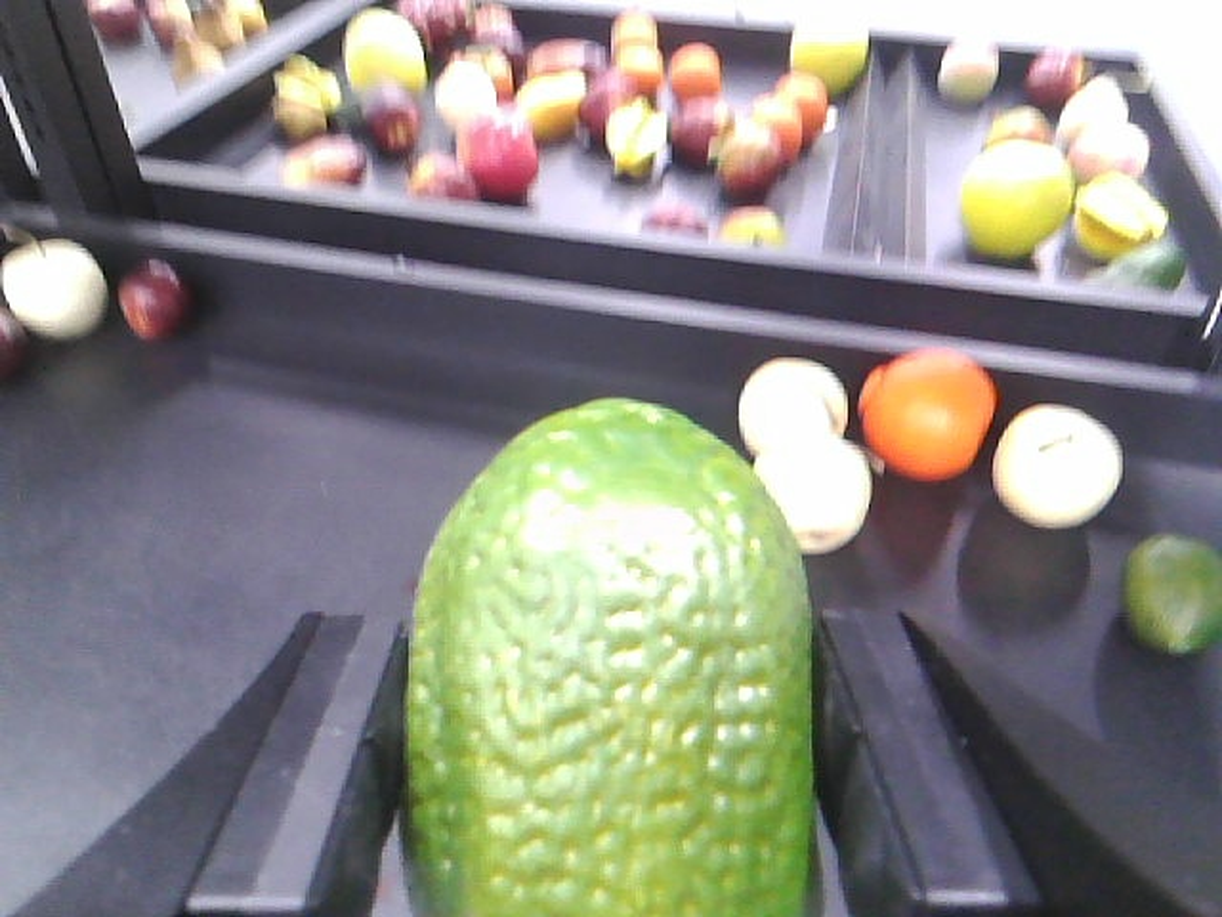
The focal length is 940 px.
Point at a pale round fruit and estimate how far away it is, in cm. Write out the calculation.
Position in the image: (56, 287)
Edges: (54, 239), (54, 341)
Apparent span = 341 - 239 = 102 px
Actual span ≈ 9.3 cm
Depth = focal length × actual span / apparent span = 940 × 9.3 / 102 = 85.7 cm
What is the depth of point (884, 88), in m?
1.323
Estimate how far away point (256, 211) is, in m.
0.960
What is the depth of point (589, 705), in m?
0.104
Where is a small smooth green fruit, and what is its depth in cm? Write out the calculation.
Position in the image: (1175, 595)
Edges: (1171, 533), (1171, 654)
Apparent span = 654 - 533 = 121 px
Actual span ≈ 8.0 cm
Depth = focal length × actual span / apparent span = 940 × 8.0 / 121 = 62.1 cm
